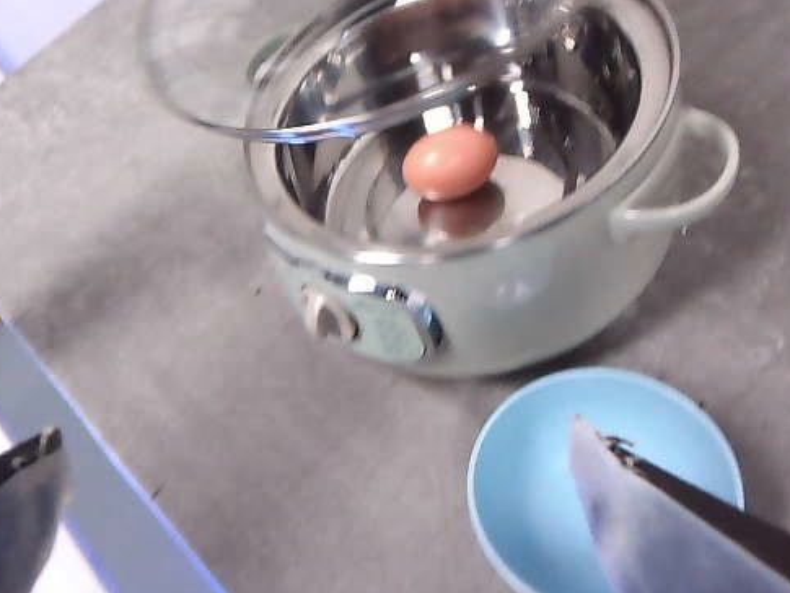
Would a rightward sideways sweep of the gripper, in the camera's view, be the direction that could clip the brown egg located at (448, 162)?
A. no
B. yes
B

Should someone push the brown egg located at (448, 162) rightward, as the camera sees it, to bring it within the gripper's reach?
A. no
B. yes
A

